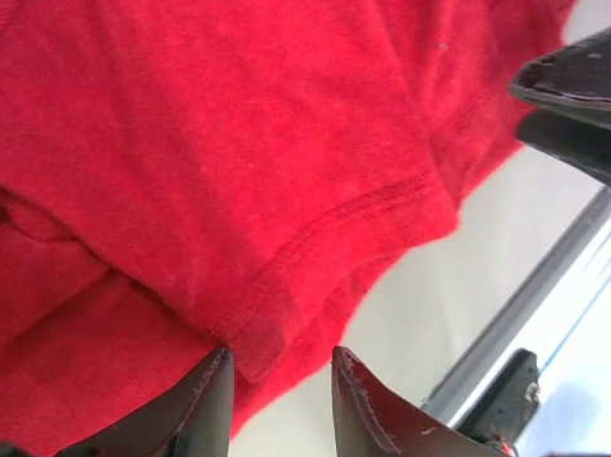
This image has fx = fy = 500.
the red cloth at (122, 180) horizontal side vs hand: left
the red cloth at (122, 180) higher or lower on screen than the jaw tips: higher
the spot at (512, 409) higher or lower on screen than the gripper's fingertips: lower
